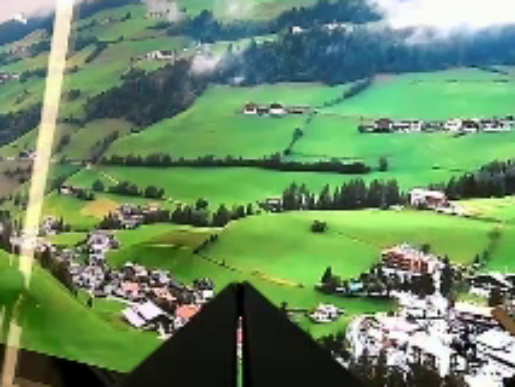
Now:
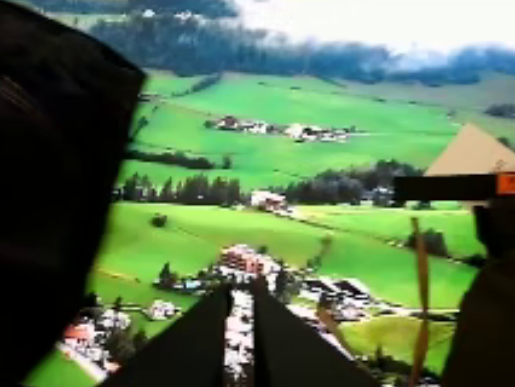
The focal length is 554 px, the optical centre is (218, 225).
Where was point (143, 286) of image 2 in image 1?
[307, 291]
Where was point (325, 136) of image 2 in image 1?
[487, 127]
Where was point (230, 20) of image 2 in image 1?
[377, 23]
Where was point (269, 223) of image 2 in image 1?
[431, 221]
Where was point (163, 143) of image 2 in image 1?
[318, 152]
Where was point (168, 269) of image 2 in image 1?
[329, 273]
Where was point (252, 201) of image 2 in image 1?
[412, 201]
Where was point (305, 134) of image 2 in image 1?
[465, 127]
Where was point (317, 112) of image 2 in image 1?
[477, 103]
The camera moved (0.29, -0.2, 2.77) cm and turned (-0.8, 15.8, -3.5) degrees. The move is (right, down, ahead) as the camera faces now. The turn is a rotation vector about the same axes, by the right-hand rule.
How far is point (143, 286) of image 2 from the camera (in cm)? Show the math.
Same point in image 1: (307, 291)
Lens distortion: small
Corrected for the turn = (307, 291) rotated by (0.8, -15.8, 3.5) degrees = (149, 283)
Disparity in x = 149 - 143 = 6 px, too small to triangulate
Estimated depth ~ 47.4 cm
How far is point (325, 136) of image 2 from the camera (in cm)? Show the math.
Same point in image 1: (487, 127)
Lens distortion: small
Corrected for the turn = (487, 127) rotated by (0.8, -15.8, 3.5) degrees = (322, 139)
Disparity in x = 322 - 325 = -3 px, too small to triangulate
Estimated depth ~ 48.1 cm
